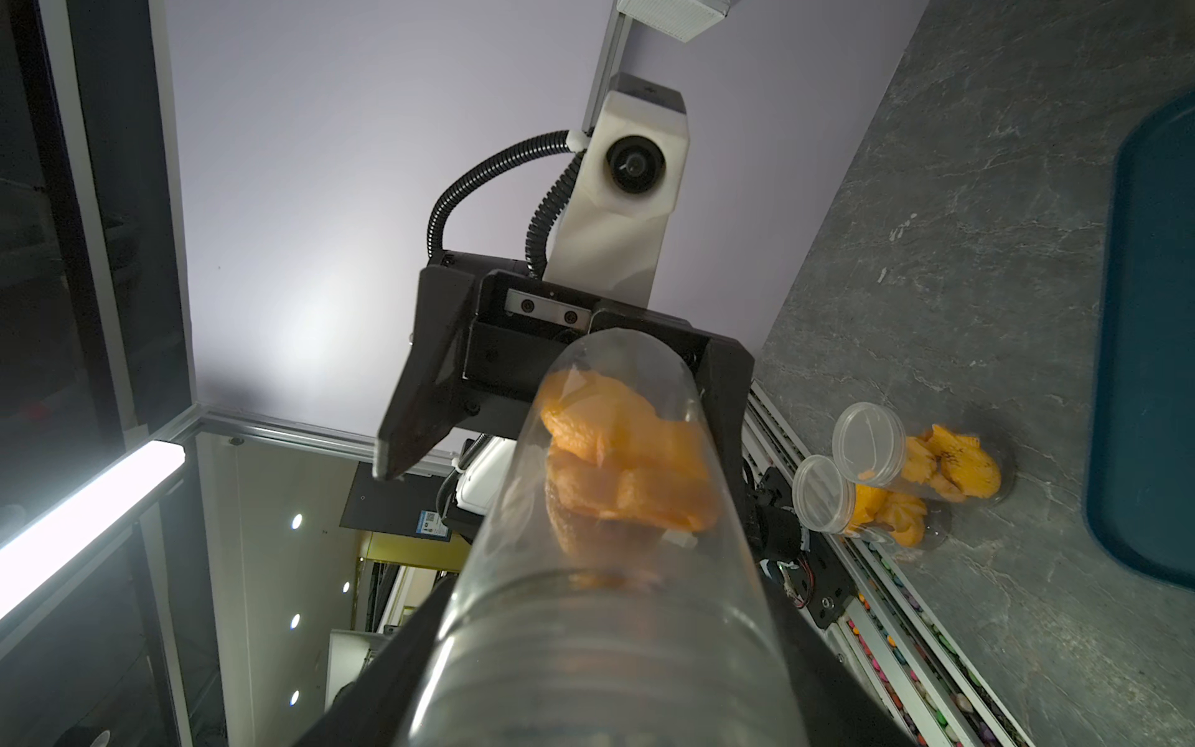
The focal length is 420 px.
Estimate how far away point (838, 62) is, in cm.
57.1
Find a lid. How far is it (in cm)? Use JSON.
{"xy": [823, 493], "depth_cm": 37.6}
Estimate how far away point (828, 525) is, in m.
0.365
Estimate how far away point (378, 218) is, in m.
0.628
